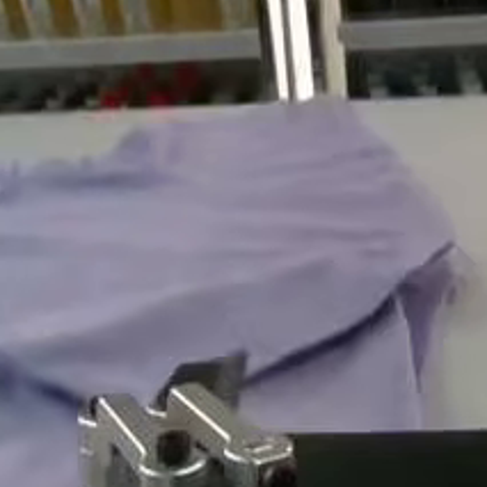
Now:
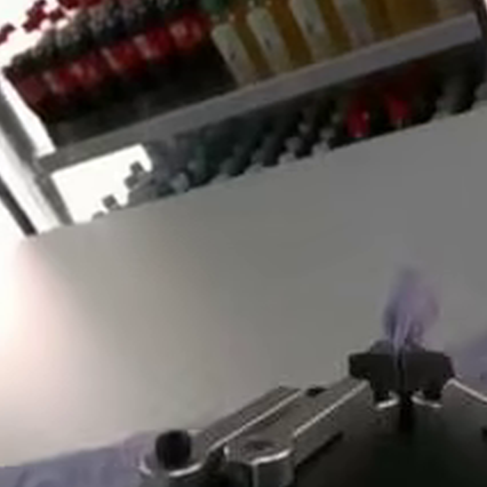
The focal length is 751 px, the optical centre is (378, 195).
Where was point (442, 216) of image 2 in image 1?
[168, 202]
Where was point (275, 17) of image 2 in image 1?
out of view
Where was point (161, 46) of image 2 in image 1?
out of view
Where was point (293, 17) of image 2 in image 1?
out of view
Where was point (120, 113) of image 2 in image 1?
out of view
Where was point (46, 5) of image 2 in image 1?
out of view
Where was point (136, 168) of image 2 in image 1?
out of view
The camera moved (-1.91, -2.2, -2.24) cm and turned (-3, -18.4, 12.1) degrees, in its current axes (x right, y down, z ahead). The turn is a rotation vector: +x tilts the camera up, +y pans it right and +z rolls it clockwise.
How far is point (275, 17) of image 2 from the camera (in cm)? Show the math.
In image 1: out of view, so can't triangulate
Estimated depth ≈ 118.4 cm
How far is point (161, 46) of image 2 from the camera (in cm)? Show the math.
In image 1: out of view, so can't triangulate
Estimated depth ≈ 125.3 cm
